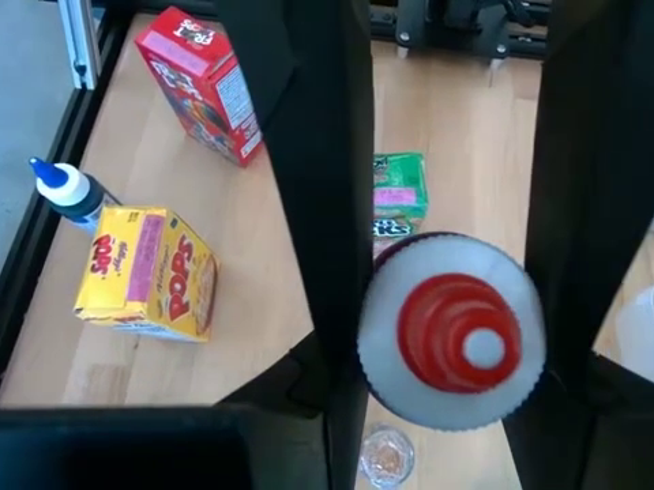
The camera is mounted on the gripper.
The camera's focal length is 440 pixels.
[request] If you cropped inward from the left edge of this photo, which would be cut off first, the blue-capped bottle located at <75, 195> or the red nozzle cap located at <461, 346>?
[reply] the blue-capped bottle
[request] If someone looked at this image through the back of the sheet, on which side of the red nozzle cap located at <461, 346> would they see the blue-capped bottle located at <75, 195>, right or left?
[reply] right
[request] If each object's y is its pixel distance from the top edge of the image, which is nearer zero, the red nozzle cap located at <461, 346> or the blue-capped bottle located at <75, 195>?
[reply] the blue-capped bottle
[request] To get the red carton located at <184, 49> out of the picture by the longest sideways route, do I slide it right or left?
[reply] right
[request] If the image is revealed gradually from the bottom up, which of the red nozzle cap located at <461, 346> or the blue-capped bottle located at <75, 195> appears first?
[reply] the red nozzle cap
